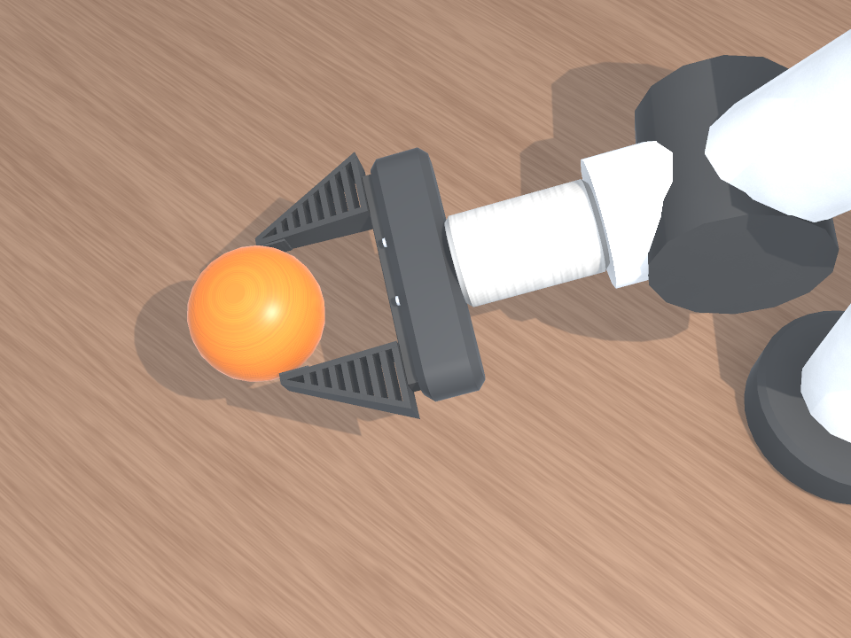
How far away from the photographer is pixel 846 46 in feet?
1.380

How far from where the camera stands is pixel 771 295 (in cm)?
53.8

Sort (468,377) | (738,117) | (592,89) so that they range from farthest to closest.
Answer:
(592,89) > (468,377) > (738,117)

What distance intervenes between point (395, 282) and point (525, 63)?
0.327 m

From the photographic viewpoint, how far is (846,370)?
0.572m

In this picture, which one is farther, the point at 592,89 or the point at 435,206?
the point at 592,89

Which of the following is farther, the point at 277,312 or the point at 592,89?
the point at 592,89

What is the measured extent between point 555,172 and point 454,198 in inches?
3.06

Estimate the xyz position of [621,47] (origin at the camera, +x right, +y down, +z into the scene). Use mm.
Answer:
(154, -213, 814)

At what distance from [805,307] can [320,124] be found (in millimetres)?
366

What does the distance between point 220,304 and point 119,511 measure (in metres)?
0.167

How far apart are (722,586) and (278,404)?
28.8 cm

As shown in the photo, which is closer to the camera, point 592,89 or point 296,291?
point 296,291

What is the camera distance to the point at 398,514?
619mm

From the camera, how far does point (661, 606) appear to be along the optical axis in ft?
1.955

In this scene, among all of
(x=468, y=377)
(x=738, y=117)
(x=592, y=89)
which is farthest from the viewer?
(x=592, y=89)

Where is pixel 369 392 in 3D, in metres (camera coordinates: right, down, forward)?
(-0.029, 0.038, 0.539)

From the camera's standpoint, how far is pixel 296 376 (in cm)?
54.3

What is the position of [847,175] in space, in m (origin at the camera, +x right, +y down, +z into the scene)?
(0.177, -0.061, 0.436)

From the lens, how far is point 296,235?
570 mm

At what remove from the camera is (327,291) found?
69.5 centimetres

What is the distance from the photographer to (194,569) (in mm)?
599

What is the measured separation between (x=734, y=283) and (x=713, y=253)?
0.031m
